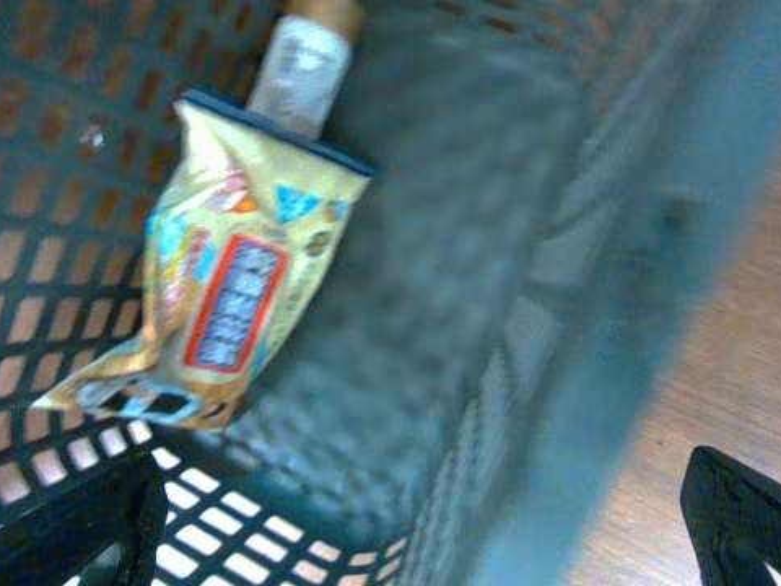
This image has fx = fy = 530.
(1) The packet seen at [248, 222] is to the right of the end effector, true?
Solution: No.
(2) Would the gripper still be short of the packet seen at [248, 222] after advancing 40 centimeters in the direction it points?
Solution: No.
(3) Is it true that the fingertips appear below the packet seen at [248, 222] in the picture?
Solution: Yes.
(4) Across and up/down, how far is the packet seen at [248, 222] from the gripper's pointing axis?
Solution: Left 10.4 centimeters, down 2.4 centimeters.
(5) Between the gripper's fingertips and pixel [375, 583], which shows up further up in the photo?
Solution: The gripper's fingertips.
